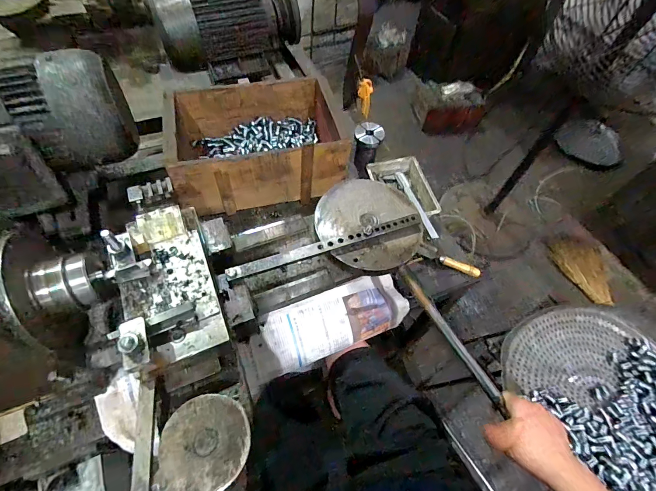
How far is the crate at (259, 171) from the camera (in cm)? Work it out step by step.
Opposite edges: (163, 144), (352, 144)
Actual size ≈ 42.7 cm
Size in pixels = 352 - 163 = 189 px
Focal length ≈ 340 px
Depth = focal length · actual size / size in pixels = 340 · 42.7 / 189 = 76.8 cm
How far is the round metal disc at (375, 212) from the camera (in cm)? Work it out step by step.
Opposite edges: (314, 224), (422, 225)
Actual size ≈ 18.9 cm
Size in pixels = √((422 - 314)² + (225 - 224)²) = 108 px
Depth = focal length · actual size / size in pixels = 340 · 18.9 / 108 = 59.5 cm
